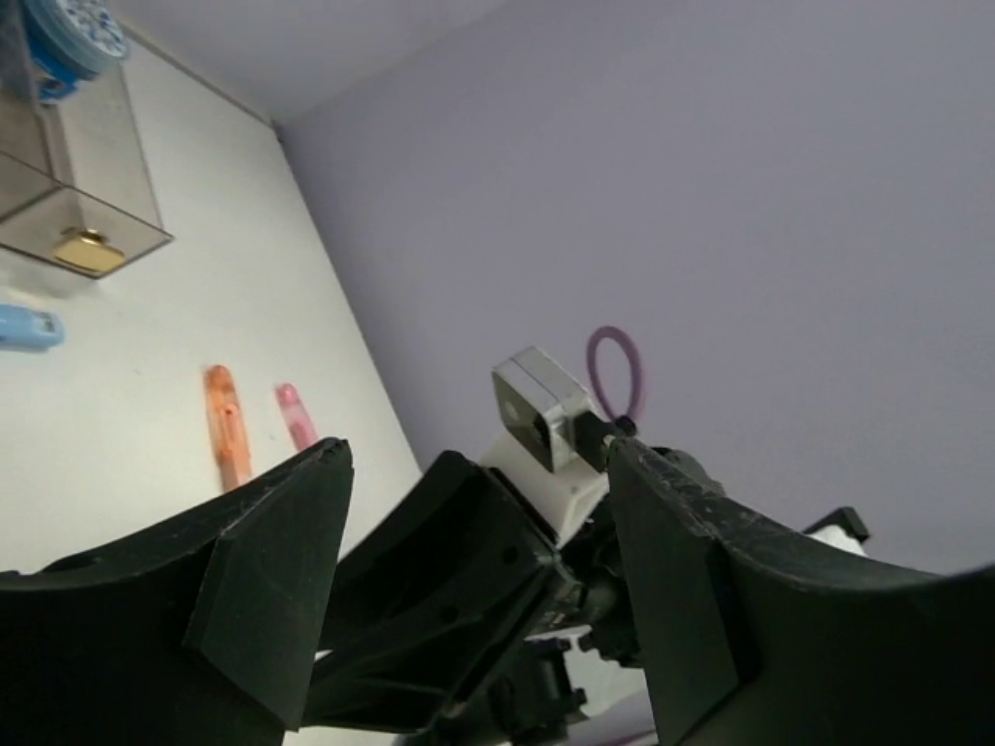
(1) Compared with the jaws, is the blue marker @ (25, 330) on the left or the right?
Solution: left
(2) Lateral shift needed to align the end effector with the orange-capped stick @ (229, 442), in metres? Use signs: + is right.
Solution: -0.200
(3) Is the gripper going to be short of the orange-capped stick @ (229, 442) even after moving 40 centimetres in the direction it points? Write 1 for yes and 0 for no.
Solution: 0
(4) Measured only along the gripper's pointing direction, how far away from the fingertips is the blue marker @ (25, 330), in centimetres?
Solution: 14.9
